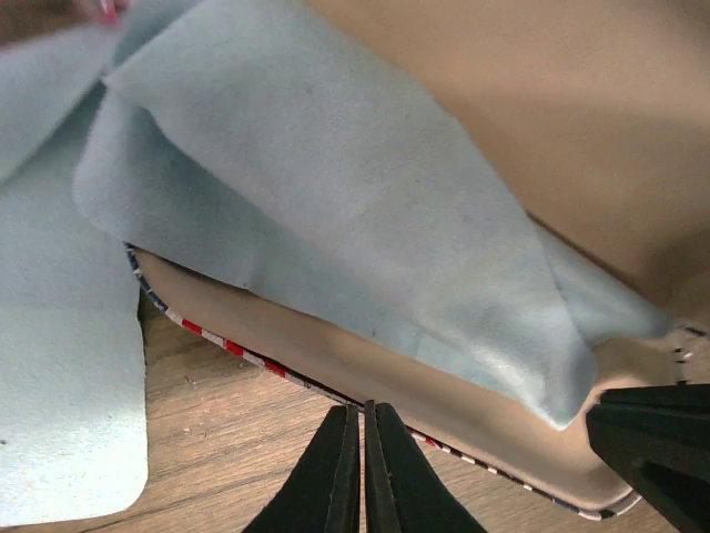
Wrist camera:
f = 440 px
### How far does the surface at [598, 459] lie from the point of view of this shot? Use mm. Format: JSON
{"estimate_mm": 126}

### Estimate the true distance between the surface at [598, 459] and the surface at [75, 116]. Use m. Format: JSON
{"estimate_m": 0.163}

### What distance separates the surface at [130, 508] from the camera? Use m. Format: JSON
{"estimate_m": 0.119}

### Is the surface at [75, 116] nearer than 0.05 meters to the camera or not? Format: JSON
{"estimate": false}

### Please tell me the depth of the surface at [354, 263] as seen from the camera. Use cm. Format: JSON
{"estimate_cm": 10.5}

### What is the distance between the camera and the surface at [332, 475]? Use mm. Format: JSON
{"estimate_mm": 62}

